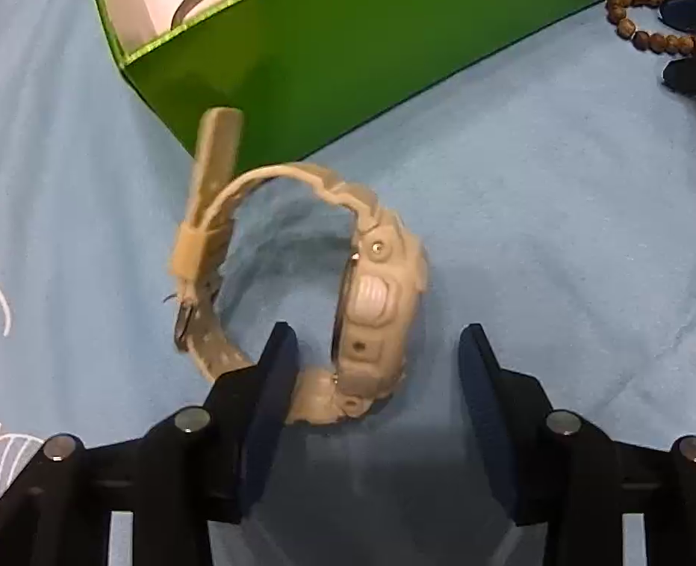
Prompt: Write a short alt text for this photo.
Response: A gripper reaches towards a beige wristwatch standing on its side on a blue cloth, near a green box.

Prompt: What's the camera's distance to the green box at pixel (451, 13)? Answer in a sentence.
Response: In camera coordinates, the green box at pixel (451, 13) has a depth of 11.8 cm.

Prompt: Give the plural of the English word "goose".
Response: Geese

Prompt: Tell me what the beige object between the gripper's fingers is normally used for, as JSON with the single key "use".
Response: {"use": "telling the time"}

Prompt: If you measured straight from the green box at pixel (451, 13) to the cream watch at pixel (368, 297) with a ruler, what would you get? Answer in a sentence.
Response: The Euclidean distance from the green box at pixel (451, 13) to the cream watch at pixel (368, 297) measures 9.0 cm.

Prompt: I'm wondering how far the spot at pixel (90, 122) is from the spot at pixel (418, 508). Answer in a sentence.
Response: The distance of the spot at pixel (418, 508) from the spot at pixel (90, 122) is about 19.1 cm.

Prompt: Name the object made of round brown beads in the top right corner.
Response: It looks like a beaded bracelet.

